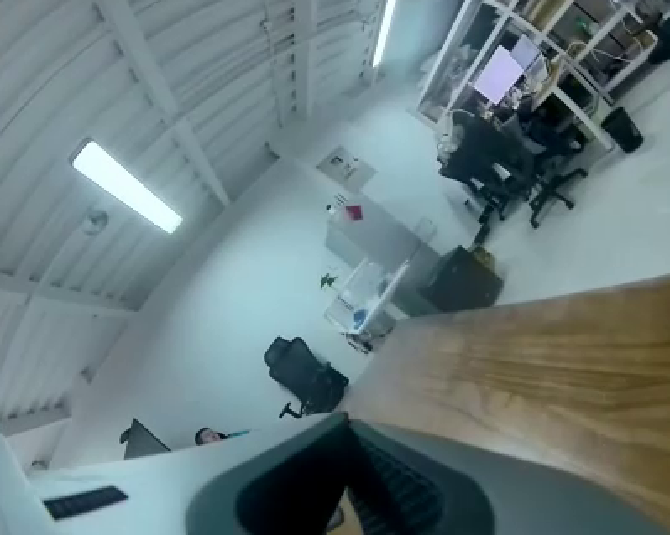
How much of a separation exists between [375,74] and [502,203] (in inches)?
91.14

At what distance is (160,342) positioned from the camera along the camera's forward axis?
2118 millimetres

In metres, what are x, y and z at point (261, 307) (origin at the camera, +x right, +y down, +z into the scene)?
(-0.688, 0.369, 2.275)

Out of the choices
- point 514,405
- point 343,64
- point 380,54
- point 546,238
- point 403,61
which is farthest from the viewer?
point 403,61

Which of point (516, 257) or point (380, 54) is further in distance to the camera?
point (380, 54)

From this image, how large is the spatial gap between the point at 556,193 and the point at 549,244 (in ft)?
1.500

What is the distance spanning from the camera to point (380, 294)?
5.010 feet

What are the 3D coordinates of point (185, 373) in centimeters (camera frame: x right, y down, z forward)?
(-142.0, 97.3, 207.0)

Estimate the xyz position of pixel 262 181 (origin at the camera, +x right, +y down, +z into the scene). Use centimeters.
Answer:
(-77.0, -91.8, 260.3)

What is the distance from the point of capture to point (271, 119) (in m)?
2.419

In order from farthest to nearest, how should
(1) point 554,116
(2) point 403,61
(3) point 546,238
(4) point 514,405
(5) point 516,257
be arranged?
(2) point 403,61, (1) point 554,116, (5) point 516,257, (3) point 546,238, (4) point 514,405

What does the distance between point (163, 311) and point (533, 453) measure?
109.15 inches

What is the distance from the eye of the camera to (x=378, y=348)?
2259 mm

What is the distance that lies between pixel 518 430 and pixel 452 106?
328.6cm

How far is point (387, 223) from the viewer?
2.089 m

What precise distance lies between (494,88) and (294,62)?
1.845 metres

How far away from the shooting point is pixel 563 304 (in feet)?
0.815

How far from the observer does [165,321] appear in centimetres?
217.4

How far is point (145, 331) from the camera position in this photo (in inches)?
84.00

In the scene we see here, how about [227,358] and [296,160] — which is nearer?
[227,358]

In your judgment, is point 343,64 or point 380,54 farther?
point 343,64

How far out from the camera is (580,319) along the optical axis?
210mm

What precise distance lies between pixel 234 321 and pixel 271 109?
2.097m
